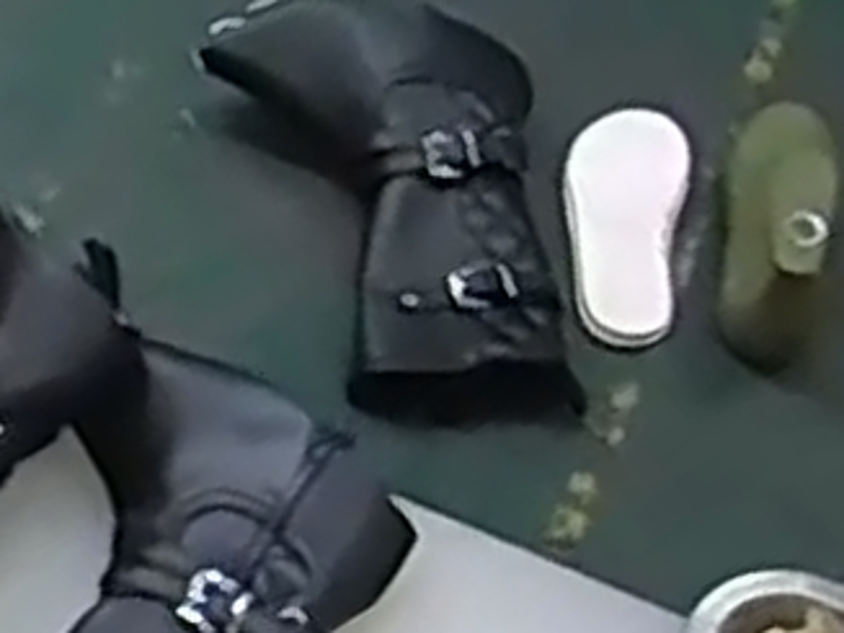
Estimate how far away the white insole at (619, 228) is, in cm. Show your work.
Edges: (636, 107), (604, 346)
Real size ≈ 10.9 cm
Size in pixels = √((636 − 604)² + (346 − 107)²) = 241 px
Focal length ≈ 1840 px
Depth = focal length × real size / size in pixels = 1840 × 10.9 / 241 = 83.2 cm
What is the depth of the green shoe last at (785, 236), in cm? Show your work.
Edges: (787, 101), (770, 372)
Real size ≈ 12.0 cm
Size in pixels = √((787 − 770)² + (372 − 101)²) = 272 px
Depth = focal length × real size / size in pixels = 1840 × 12.0 / 272 = 81.2 cm
